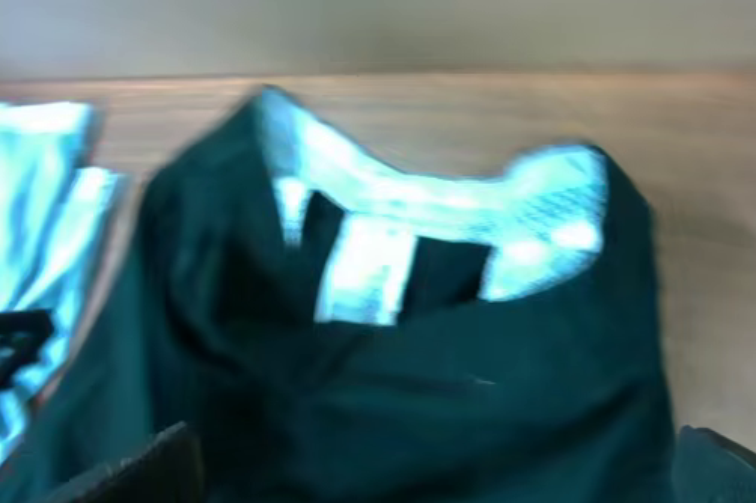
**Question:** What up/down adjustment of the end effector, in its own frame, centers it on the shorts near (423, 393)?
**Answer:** Down: 12.8 centimetres

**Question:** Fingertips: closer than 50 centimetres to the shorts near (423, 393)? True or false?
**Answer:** True

